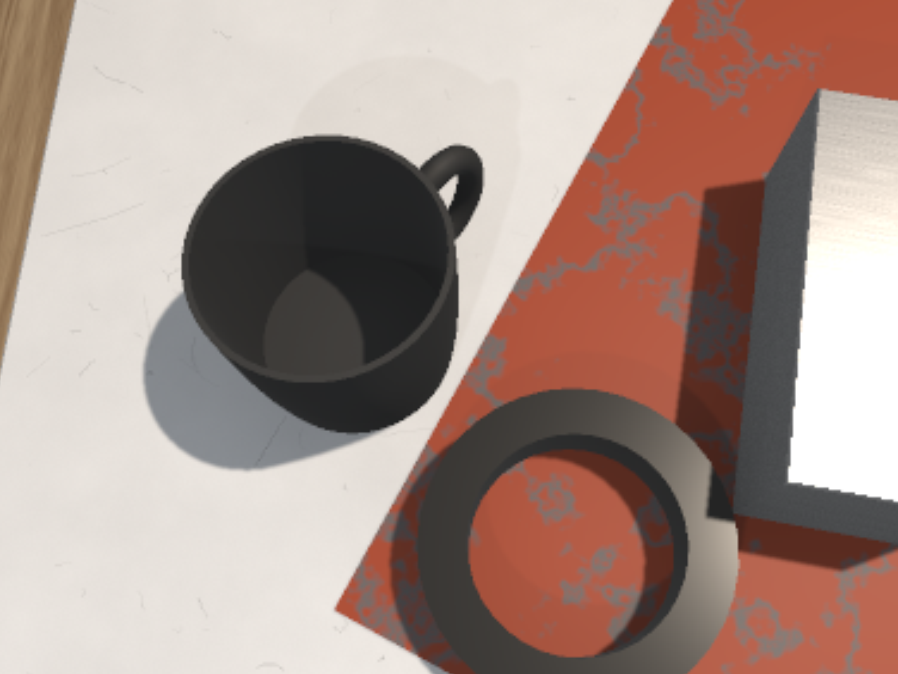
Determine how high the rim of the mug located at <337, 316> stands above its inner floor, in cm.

7.3 cm.

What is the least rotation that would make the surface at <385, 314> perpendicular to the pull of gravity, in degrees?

0°.

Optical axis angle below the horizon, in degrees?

69°.

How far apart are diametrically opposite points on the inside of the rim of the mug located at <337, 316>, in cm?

8.1 cm.

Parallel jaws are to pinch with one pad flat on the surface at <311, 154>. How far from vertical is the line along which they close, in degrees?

89°.

